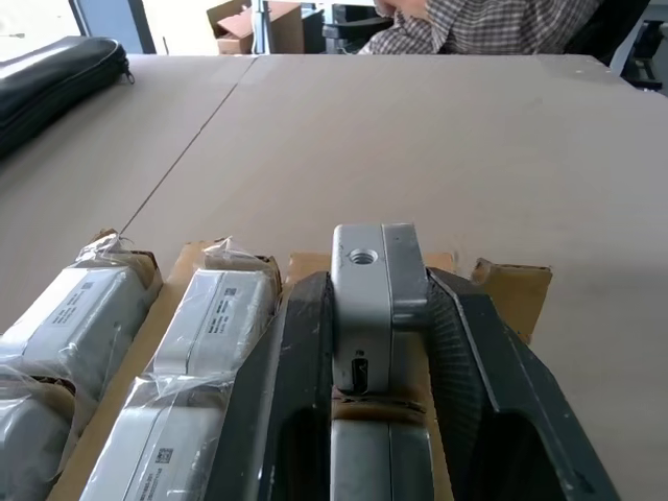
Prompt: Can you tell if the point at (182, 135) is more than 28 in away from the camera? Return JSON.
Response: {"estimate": false}

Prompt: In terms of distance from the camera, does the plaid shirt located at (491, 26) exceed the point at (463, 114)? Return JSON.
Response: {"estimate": true}

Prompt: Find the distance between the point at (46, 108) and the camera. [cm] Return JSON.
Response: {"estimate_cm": 32.4}

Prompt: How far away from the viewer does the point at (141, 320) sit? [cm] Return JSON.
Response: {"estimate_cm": 13.2}

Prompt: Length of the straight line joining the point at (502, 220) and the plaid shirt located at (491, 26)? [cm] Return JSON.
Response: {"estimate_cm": 63.1}

